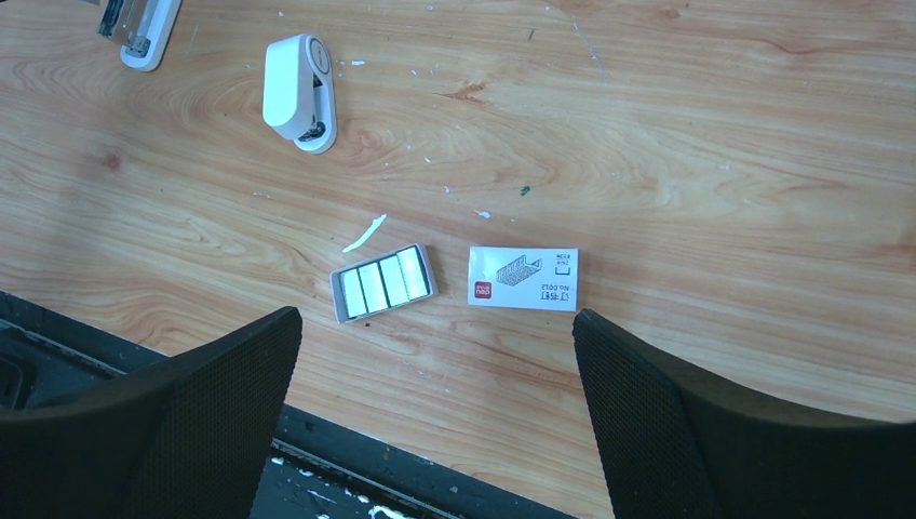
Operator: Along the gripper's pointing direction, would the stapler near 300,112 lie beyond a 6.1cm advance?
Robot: yep
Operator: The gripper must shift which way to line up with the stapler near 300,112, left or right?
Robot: left
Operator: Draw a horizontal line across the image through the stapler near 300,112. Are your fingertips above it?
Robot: nope
